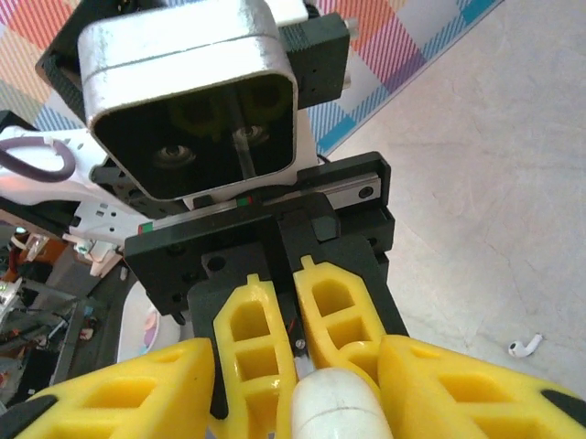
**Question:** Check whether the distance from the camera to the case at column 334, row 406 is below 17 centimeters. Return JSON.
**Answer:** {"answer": true}

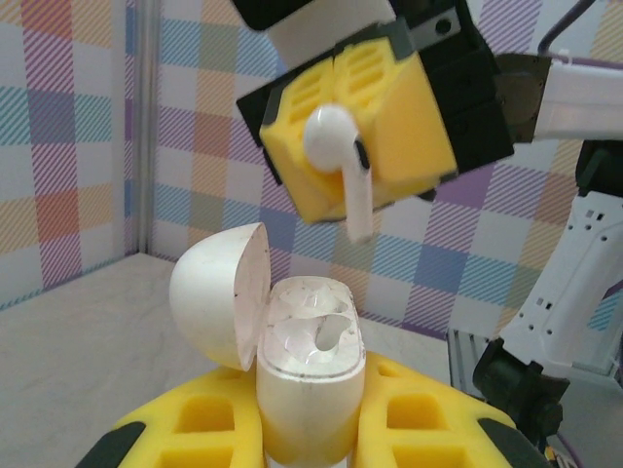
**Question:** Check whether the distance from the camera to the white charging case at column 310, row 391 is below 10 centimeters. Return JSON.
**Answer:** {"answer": true}

